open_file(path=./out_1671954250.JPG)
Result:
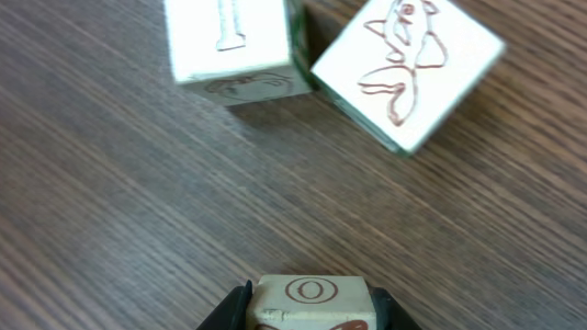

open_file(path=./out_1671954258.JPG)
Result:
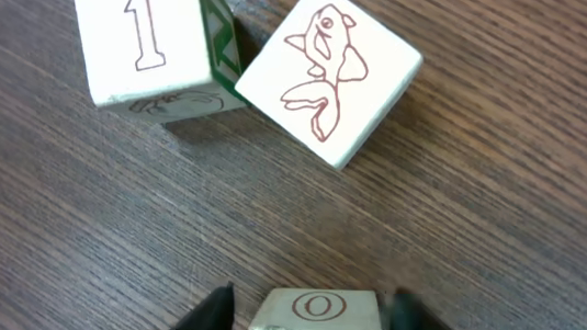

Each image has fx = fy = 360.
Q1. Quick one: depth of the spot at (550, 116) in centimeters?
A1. 9.7 cm.

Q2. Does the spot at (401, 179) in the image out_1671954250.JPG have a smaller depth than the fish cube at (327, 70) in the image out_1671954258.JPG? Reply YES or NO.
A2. NO.

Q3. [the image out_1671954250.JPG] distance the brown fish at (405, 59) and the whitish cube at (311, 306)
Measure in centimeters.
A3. 5.9 cm.

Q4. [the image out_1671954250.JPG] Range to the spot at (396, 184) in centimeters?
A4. 10.5 cm.

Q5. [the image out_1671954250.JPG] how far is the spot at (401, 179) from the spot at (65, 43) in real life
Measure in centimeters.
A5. 12.7 cm.

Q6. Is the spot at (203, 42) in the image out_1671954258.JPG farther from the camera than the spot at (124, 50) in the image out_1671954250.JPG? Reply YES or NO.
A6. NO.

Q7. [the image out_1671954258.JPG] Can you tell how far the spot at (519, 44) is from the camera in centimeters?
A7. 9.9 cm.

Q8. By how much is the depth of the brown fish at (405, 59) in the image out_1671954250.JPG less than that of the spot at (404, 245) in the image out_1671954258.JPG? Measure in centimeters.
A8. 2.6 cm.

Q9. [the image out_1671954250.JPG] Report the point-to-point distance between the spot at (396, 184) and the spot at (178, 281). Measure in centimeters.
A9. 7.9 cm.

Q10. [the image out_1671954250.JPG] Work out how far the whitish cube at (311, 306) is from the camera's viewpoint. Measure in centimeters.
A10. 8.0 cm.

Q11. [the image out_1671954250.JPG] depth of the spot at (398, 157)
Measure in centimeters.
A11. 10.5 cm.

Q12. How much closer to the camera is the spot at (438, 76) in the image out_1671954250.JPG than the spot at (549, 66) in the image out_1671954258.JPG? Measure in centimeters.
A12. 2.2 cm.

